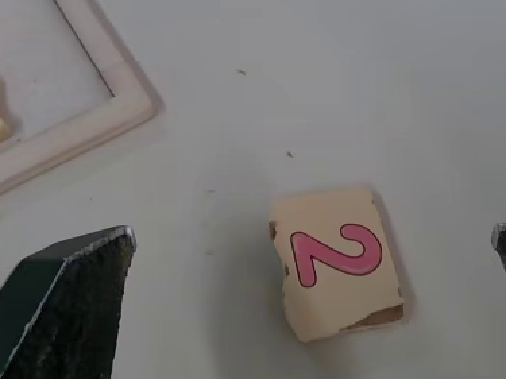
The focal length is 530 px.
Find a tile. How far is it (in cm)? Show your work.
Location: (342, 286)
Edges: (320, 193), (350, 330)
Apparent span = √((350 - 320)² + (330 - 193)²) = 140 px
True span ≈ 3.5 cm
Depth = focal length × true span / apparent span = 530 × 3.5 / 140 = 13.2 cm
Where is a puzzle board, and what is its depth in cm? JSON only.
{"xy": [64, 103], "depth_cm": 15.0}
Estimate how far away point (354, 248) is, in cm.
12.7
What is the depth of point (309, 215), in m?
0.131
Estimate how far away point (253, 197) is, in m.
0.137
